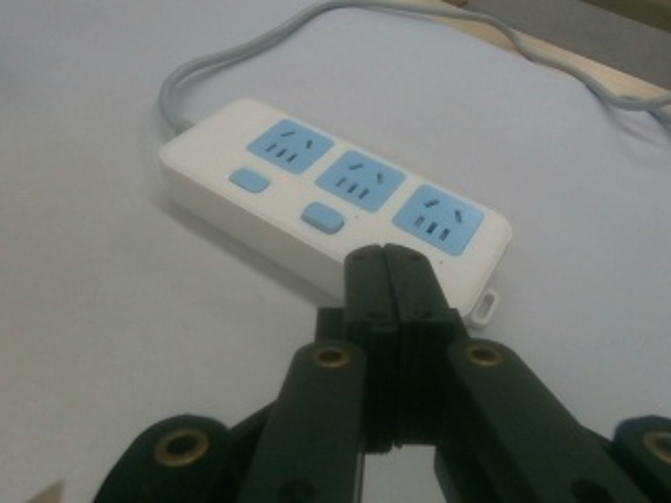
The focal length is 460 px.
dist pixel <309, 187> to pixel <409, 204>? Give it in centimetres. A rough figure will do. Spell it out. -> Five centimetres.
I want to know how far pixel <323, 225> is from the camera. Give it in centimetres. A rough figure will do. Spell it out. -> Twenty centimetres.
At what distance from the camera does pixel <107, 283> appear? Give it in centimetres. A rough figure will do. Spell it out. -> Twenty-one centimetres.
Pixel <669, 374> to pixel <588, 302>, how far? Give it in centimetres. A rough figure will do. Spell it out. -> Five centimetres.
